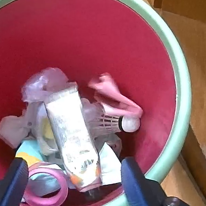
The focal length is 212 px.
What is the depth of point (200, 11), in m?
0.317
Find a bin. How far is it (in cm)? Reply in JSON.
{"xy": [182, 89], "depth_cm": 14.6}
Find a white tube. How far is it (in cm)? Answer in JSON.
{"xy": [75, 137], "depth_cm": 20.2}
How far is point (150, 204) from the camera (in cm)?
8.0
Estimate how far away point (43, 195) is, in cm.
19.1
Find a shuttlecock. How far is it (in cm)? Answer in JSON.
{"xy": [120, 122], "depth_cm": 24.3}
